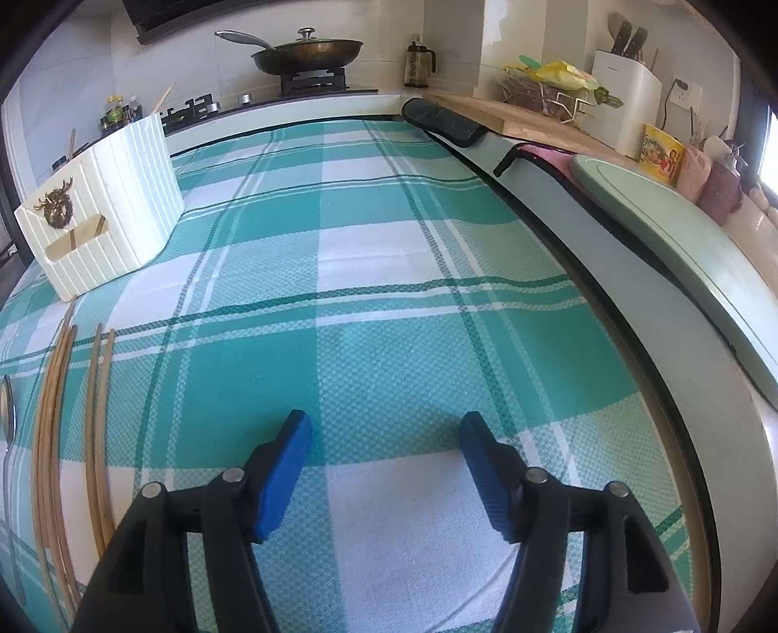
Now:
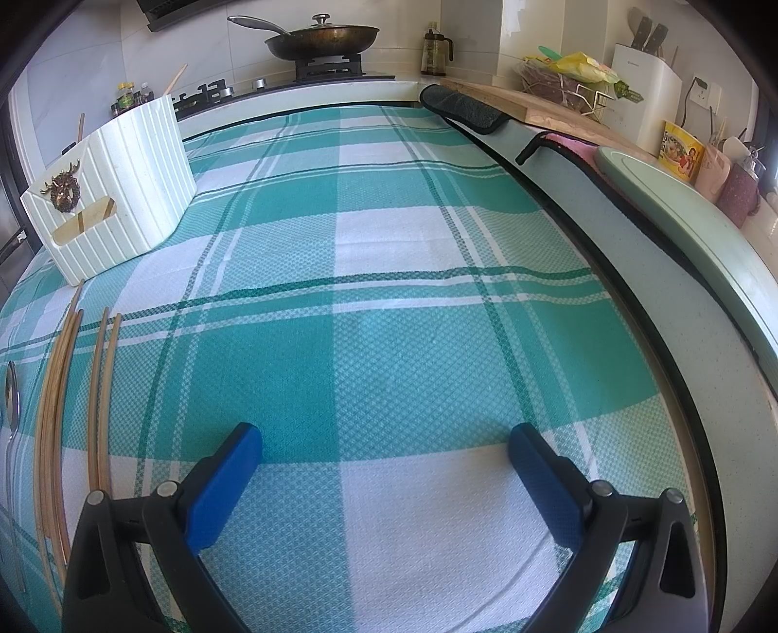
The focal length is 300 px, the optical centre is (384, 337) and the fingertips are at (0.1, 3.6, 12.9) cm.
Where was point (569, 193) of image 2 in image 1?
[545, 202]
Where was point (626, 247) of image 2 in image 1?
[600, 252]
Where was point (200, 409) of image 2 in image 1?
[193, 420]
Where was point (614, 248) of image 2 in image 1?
[589, 254]
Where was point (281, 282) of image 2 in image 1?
[267, 298]
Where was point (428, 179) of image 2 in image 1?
[408, 194]
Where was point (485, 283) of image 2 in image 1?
[461, 293]
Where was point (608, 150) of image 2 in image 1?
[584, 158]
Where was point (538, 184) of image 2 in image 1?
[515, 194]
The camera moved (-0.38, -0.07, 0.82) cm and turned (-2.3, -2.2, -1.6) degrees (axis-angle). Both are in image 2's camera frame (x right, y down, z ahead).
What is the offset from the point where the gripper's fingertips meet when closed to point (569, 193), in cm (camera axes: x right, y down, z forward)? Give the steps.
Same point in image 1: (545, 202)
Lens distortion: too large to triangulate
Estimated depth ≈ 17.8 cm
Right of the camera ≈ 14.3 cm
Down from the camera ≈ -11.1 cm
From the fingertips = (right, down, depth) − fingertips = (14.3, -11.1, 17.8) − (0.1, 3.6, 12.9) = (14.2, -14.7, 4.9) cm
Between the fingers? no
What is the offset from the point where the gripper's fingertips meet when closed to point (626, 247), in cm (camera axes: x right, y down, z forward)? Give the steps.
Same point in image 1: (600, 252)
Lens distortion: too large to triangulate
Estimated depth ≈ 13.4 cm
Right of the camera ≈ 15.0 cm
Down from the camera ≈ -5.6 cm
From the fingertips = (right, down, depth) − fingertips = (15.0, -5.6, 13.4) − (0.1, 3.6, 12.9) = (14.9, -9.2, 0.5) cm
Between the fingers? no
